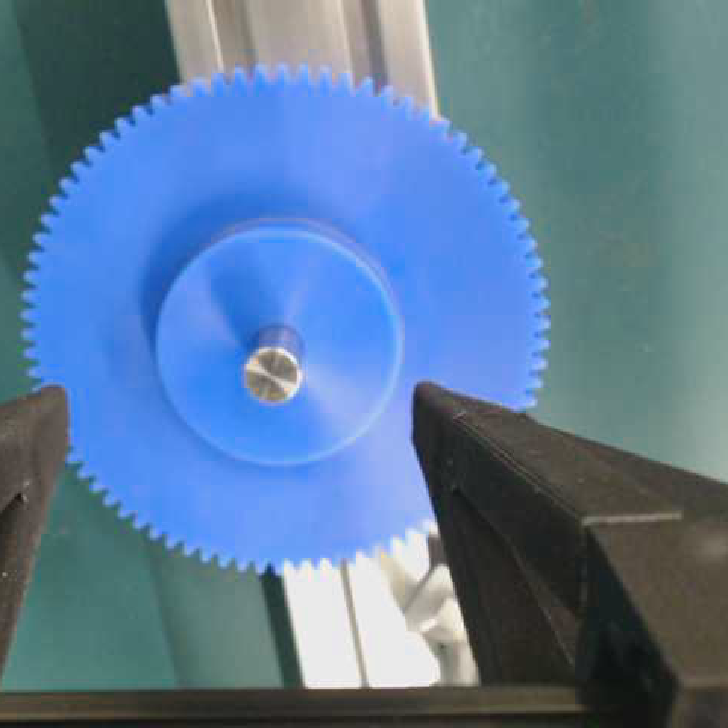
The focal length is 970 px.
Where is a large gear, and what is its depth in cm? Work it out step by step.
Pixel: (302, 208)
Endpoints: (110, 502), (446, 123)
Apparent size = √((446 − 110)² + (502 − 123)²) = 506 px
Actual size ≈ 12.4 cm
Distance from the camera = focal length × actual size / apparent size = 970 × 12.4 / 506 = 23.8 cm
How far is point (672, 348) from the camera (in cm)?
27.5
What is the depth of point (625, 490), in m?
0.107
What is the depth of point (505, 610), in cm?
13.1
